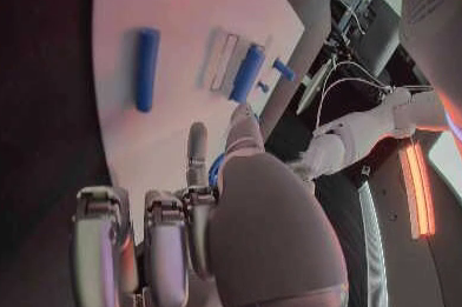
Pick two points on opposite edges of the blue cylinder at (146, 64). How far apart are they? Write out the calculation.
Actual size ≈ 4.8 cm
Edges: (143, 111), (149, 29)
Size in pixels = √((149 - 143)² + (111 - 29)²) = 82 px
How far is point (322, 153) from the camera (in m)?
0.333
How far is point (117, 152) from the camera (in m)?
0.125
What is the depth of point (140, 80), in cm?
9.2
